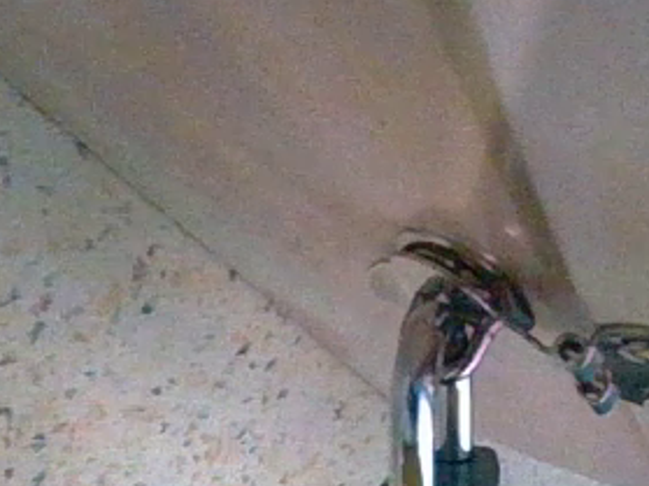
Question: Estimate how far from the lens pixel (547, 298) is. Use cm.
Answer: It's about 8.0 centimeters away.

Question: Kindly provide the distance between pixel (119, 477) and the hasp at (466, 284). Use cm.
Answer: I get 8.2 centimeters.

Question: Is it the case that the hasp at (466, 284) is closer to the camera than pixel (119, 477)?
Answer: yes

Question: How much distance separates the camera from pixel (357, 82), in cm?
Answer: Roughly 6.3 centimeters.

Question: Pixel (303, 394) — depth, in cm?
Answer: 17.6 centimeters from the camera.

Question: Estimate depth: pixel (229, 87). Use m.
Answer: Roughly 0.074 meters.

